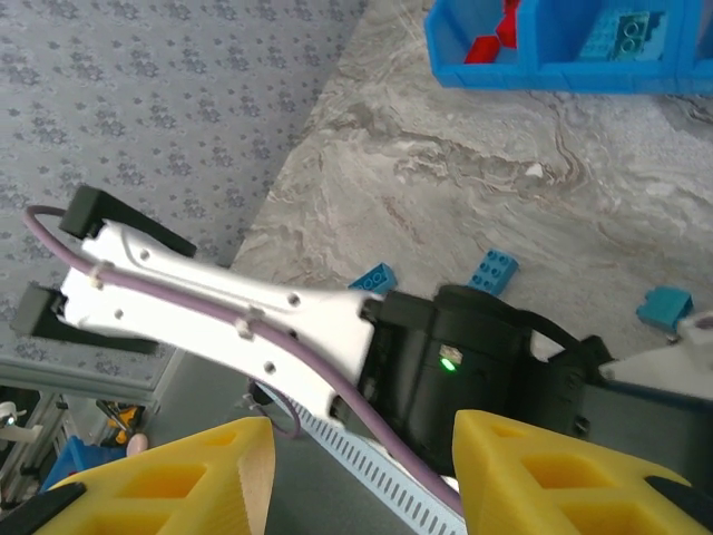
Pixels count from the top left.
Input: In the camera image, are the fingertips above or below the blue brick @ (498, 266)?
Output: The fingertips appear below the blue brick @ (498, 266) in the camera image.
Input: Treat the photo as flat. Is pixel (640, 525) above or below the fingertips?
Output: Pixel (640, 525) appears below the fingertips in the photo.
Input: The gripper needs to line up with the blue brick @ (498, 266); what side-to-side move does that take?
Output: To line the gripper up with the blue brick @ (498, 266), it needs to move 0.156m to the right.
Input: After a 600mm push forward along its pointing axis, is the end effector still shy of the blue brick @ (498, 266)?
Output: no
